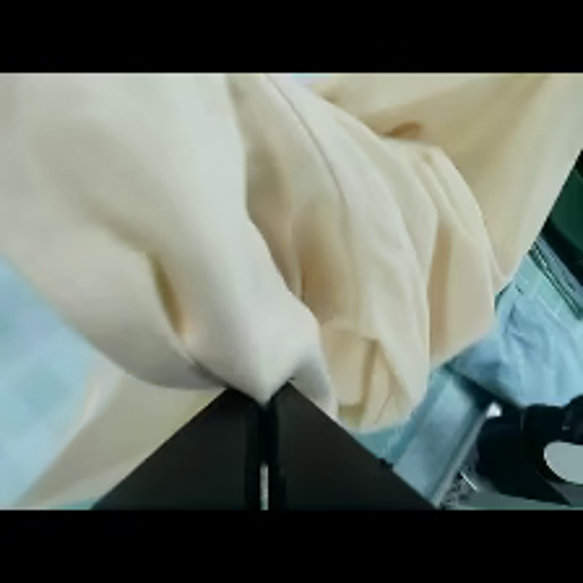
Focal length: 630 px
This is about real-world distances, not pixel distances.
**How much is the distance from the point at column 532, row 456 to the point at column 576, row 337? Round it.**
0.29 meters

**What is the depth value of the point at column 547, row 248? Round it.**
1.01 meters

**Need depth of the point at column 74, row 425 from the camera. Round it.**
0.57 meters

**How far into the scene is the point at column 576, row 337, counting from the camera? Round it.**
0.94 meters

